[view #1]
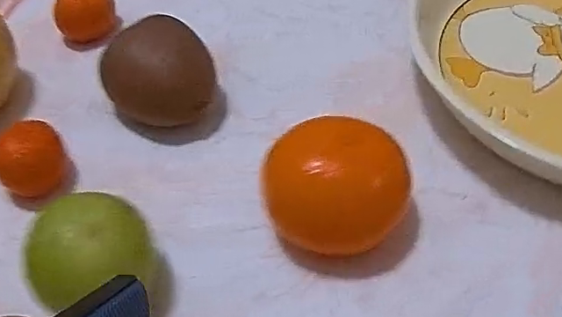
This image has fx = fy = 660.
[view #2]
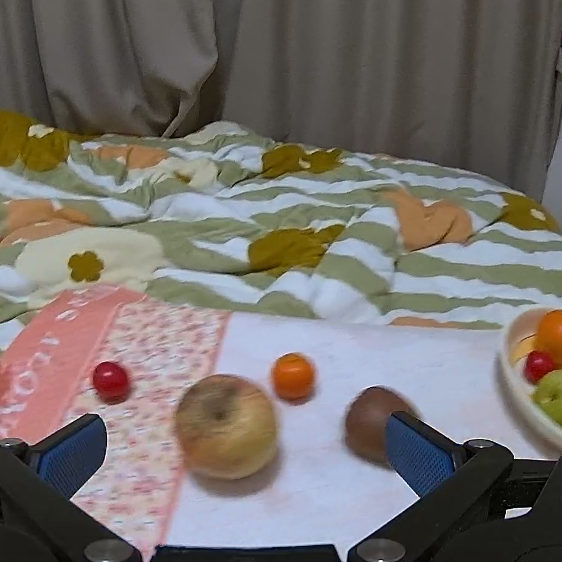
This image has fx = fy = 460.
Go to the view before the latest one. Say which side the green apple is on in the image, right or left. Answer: Left.
